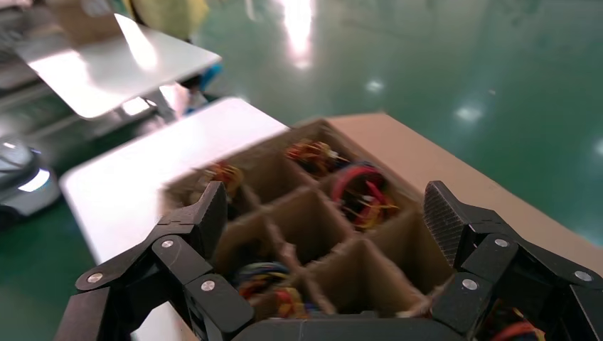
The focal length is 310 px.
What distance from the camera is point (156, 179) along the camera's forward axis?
77.5cm

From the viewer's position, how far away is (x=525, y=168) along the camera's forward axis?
145.0cm

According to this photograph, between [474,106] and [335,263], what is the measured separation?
6.211ft

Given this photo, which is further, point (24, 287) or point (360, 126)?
point (24, 287)

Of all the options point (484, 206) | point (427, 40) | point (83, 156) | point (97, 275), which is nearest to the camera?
point (97, 275)

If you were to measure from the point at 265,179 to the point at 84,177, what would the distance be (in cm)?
61.8

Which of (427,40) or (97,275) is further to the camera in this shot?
(427,40)

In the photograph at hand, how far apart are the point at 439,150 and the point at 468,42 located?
2.561 meters

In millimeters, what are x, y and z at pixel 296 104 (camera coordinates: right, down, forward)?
(-45, -456, 2020)

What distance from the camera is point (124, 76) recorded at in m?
1.134

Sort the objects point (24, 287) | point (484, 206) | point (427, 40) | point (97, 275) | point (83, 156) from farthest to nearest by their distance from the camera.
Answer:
point (427, 40) → point (83, 156) → point (24, 287) → point (484, 206) → point (97, 275)

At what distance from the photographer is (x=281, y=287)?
29.9 cm

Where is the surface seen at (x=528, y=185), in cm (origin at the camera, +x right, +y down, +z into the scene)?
(100.4, 4.9, 137.3)

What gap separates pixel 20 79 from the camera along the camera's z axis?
1.716 m

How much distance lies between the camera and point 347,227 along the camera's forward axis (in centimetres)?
33.8

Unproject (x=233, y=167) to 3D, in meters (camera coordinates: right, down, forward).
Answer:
(-0.088, -0.008, 0.389)

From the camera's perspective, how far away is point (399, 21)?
2.919 m

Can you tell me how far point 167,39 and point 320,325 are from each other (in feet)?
5.226

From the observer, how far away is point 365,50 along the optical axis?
2530 millimetres

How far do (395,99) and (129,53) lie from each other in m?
1.484

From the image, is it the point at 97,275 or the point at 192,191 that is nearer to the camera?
the point at 97,275

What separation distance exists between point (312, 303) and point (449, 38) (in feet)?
9.442

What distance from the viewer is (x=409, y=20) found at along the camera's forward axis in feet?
9.591
